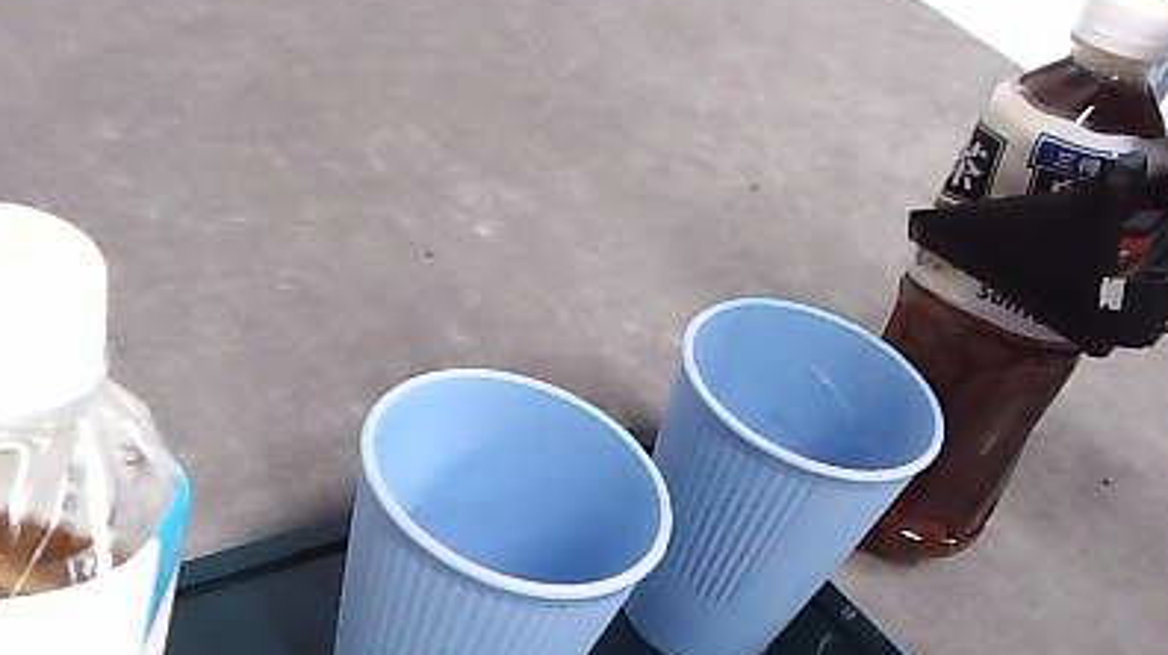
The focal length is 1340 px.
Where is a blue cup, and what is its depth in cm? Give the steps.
Pixel: (511, 520)
Opposite edges: (347, 573), (616, 607)
Apparent size = √((616 - 347)² + (607 - 573)²) = 271 px
Real size ≈ 7.2 cm
Distance = focal length · real size / apparent size = 1340 · 7.2 / 271 = 35.6 cm
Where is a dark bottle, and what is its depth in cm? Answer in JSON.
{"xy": [1057, 125], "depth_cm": 43.3}
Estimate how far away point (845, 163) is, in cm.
80.3
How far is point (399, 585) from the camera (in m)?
0.331
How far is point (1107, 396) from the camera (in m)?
0.683
